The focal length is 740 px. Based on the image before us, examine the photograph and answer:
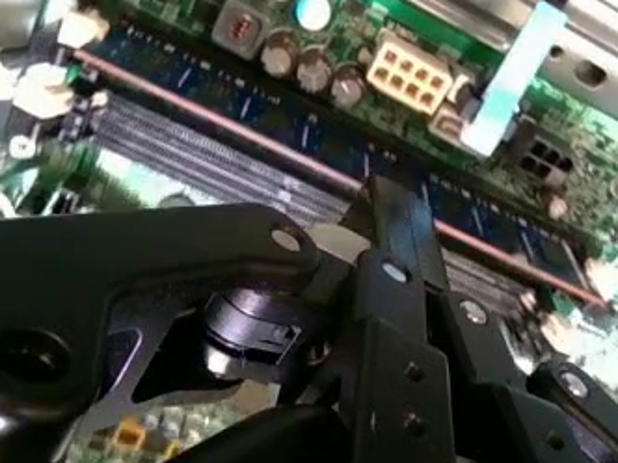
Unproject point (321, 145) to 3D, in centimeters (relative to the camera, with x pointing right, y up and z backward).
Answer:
(0.3, 2.0, -17.1)

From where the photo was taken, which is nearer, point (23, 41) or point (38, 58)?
point (38, 58)

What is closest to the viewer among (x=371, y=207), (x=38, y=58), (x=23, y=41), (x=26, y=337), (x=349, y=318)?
(x=26, y=337)

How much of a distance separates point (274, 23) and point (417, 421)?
120 millimetres

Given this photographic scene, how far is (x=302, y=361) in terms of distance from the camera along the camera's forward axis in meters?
0.11

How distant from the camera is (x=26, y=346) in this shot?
7.3 centimetres

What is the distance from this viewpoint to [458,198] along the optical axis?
0.18 m

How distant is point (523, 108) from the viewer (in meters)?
0.19

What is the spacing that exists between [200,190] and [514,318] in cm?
9.7

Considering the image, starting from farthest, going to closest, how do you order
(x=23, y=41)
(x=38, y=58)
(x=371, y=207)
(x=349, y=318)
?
1. (x=23, y=41)
2. (x=38, y=58)
3. (x=371, y=207)
4. (x=349, y=318)

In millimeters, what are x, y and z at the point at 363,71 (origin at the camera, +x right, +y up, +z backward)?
(14, 39, -180)

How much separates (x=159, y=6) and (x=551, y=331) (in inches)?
5.30

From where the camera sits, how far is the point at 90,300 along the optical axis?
0.08 m

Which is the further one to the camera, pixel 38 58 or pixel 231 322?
pixel 38 58

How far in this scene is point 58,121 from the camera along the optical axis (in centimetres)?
18.4

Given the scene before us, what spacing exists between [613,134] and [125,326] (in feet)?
0.48

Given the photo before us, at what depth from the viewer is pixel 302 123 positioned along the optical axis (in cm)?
17.4

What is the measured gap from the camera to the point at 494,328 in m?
0.12

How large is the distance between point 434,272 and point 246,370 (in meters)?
0.04

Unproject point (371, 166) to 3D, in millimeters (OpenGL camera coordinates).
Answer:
(15, 15, -175)

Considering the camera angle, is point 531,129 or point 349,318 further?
point 531,129

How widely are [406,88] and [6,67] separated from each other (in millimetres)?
100

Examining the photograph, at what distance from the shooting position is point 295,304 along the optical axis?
0.11 metres
